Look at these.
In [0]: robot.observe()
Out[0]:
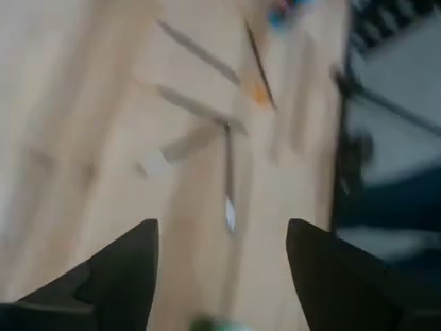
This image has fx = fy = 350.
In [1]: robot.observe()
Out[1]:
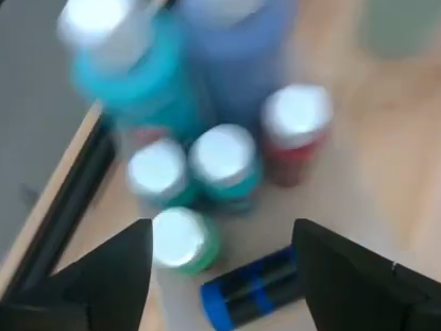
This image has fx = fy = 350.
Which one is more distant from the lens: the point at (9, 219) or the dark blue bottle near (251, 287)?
It's the point at (9, 219).

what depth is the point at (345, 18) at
Maybe 29.6 centimetres.

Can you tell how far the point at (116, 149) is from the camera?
It's about 28.2 centimetres away.

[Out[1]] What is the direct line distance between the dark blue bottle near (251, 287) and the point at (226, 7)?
I get 15.6 centimetres.

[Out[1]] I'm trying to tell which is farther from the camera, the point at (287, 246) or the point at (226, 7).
I'd go with the point at (287, 246).

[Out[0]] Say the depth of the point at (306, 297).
It's about 9.3 centimetres away.

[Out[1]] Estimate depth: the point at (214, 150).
It's roughly 16.8 centimetres from the lens.

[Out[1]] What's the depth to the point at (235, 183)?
17.4 centimetres or so.

